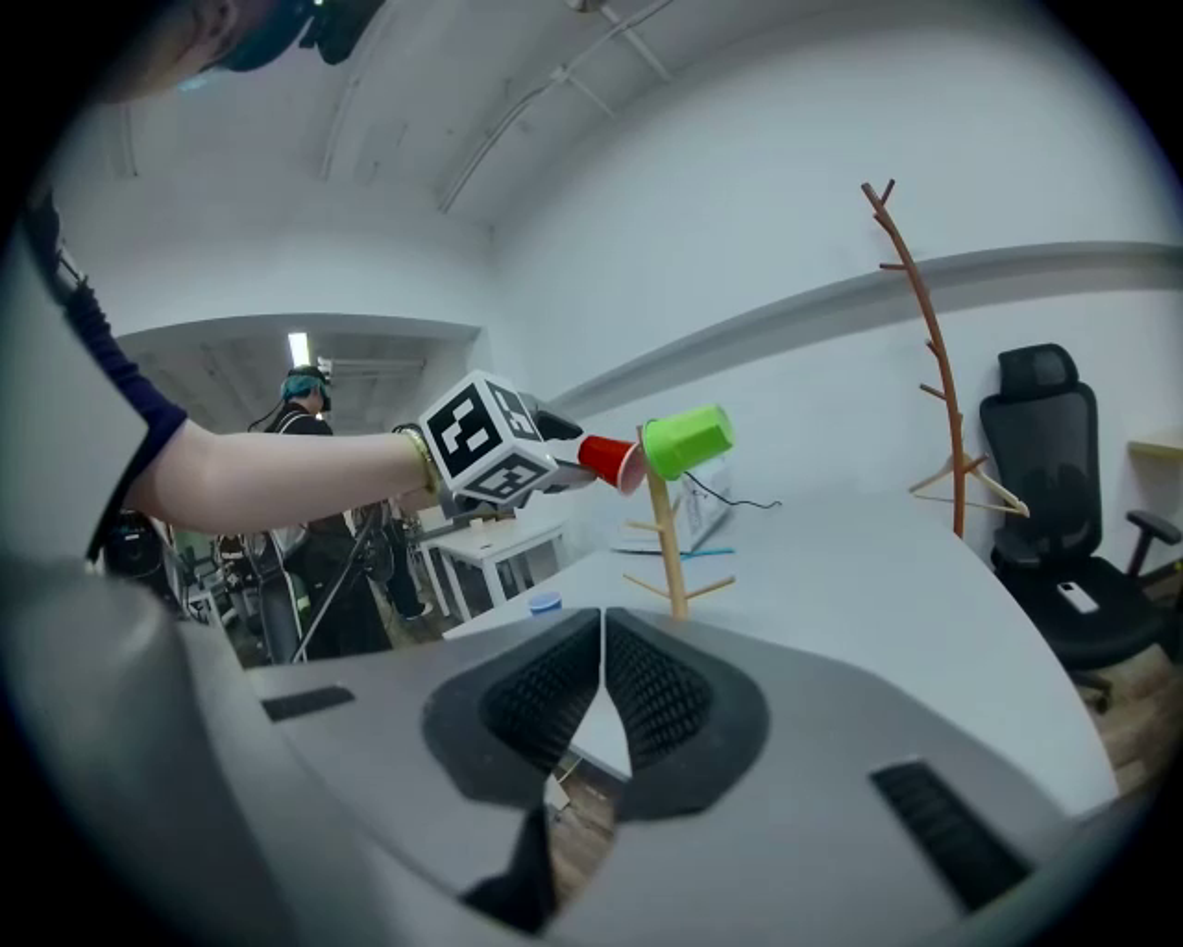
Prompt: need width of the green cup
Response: approx. 5.1 centimeters

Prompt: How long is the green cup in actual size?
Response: approx. 8.9 centimeters

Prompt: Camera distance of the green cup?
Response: approx. 26.6 centimeters

